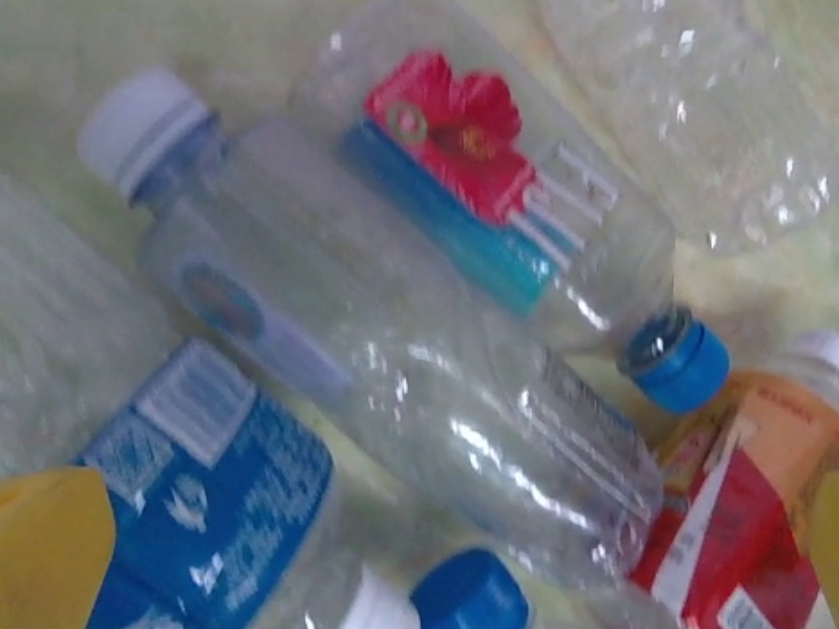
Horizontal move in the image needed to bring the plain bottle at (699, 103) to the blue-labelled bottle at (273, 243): left.
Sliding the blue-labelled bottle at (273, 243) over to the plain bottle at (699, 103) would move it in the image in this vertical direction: up.
